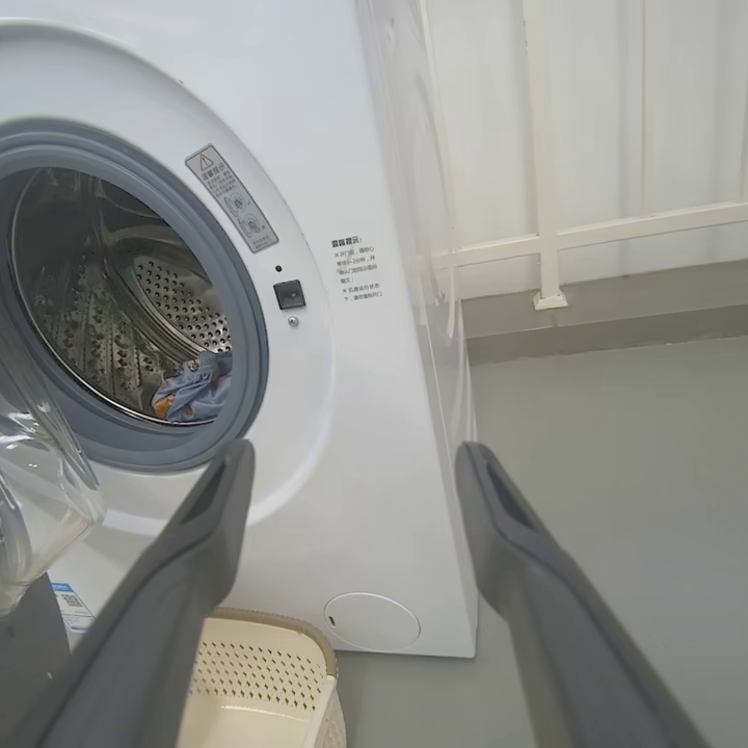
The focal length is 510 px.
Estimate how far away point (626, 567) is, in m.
0.654
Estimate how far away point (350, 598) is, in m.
0.564
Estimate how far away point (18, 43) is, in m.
0.347
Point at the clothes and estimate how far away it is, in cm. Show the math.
Pixel: (195, 384)
Edge pixels: (192, 362), (192, 421)
Apparent span = 421 - 362 = 59 px
Actual span ≈ 6.9 cm
Distance from the camera = focal length · actual span / apparent span = 510 · 6.9 / 59 = 59.6 cm
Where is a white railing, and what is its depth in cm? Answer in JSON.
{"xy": [716, 213], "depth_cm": 106.6}
